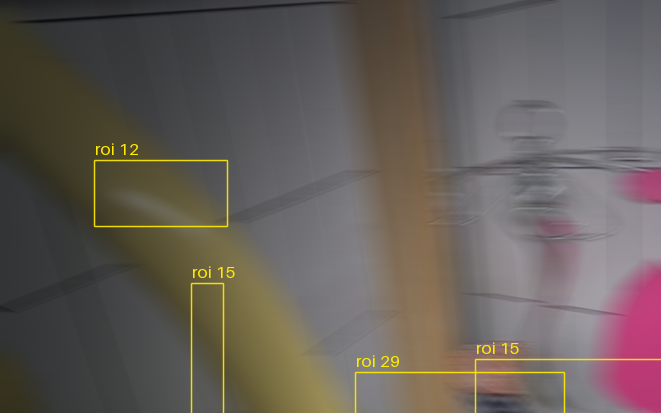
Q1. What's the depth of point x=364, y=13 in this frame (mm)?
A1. It's roughly 311 mm from the lens.

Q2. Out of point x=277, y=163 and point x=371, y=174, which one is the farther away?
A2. Point x=277, y=163, it's more distant.

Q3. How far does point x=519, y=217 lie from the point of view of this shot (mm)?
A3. I'd say 440 mm.

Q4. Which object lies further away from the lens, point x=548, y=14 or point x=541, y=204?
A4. Point x=548, y=14, it's more distant.

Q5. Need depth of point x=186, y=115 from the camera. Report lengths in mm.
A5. That's 444 mm.

